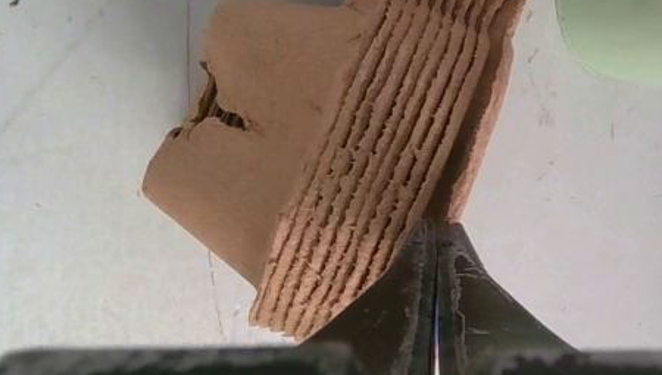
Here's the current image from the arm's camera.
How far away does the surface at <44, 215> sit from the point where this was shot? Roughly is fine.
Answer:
22 centimetres from the camera.
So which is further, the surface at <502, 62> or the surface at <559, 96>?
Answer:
the surface at <559, 96>
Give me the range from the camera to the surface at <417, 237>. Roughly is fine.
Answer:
Looks like 13 centimetres.
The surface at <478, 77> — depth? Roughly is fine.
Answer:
It's roughly 14 centimetres from the lens.
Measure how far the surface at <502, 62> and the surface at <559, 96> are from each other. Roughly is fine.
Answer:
Just about 17 centimetres.
